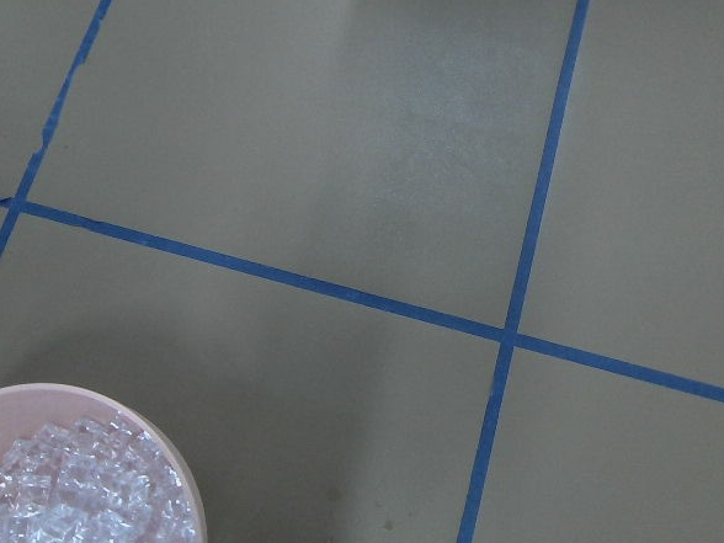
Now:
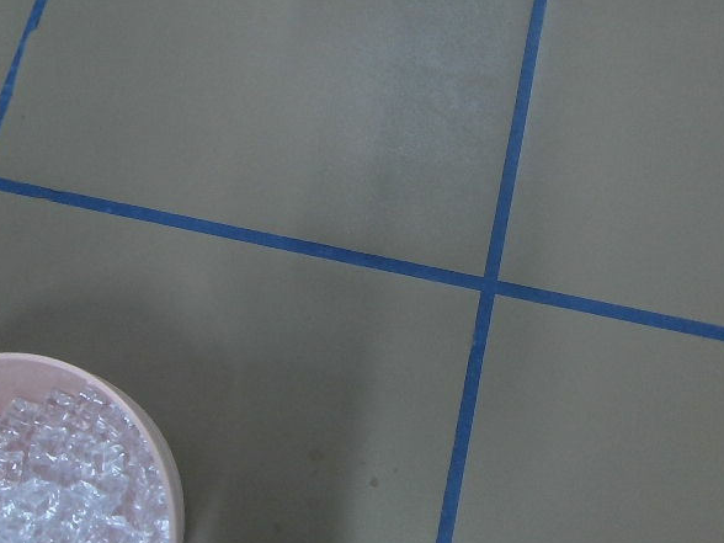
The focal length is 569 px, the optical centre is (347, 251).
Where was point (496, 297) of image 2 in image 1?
[515, 349]
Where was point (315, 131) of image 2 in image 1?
[347, 177]
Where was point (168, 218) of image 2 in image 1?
[201, 254]
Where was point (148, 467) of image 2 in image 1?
[175, 500]
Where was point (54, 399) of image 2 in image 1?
[84, 426]
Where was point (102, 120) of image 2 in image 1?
[143, 154]
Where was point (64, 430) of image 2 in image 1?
[93, 458]
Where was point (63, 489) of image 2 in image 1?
[90, 517]
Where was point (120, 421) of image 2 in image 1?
[148, 452]
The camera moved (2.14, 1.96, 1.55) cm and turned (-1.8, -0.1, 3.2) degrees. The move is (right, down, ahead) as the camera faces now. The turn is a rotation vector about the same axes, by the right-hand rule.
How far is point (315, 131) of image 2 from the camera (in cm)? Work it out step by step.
Match in image 1: (347, 177)
Lens distortion: small
Corrected for the turn = (347, 177) rotated by (1.8, 0.1, -3.2) degrees = (343, 159)
Disparity in x = 343 - 315 = 28 px
Pixels from centre = 343 - 347 = -4 px
Depth = (focal length * move right - pixels from centre * move ahead) / disparity = (569 * 2.14 - (-4) * 1.55) / 28 = (1217.66 - (-6.2)) / 28 = 1223.86 / 28 = 43.7 cm
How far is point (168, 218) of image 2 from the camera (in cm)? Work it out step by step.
Match in image 1: (201, 254)
Lens distortion: small
Corrected for the turn = (201, 254) rotated by (1.8, 0.1, -3.2) degrees = (202, 244)
Disparity in x = 202 - 168 = 34 px
Pixels from centre = 202 - 347 = -145 px
Depth = (focal length * move right - pixels from centre * move ahead) / disparity = (569 * 2.14 - (-145) * 1.55) / 34 = (1217.66 - (-224.75)) / 34 = 1442.41 / 34 = 42.4 cm
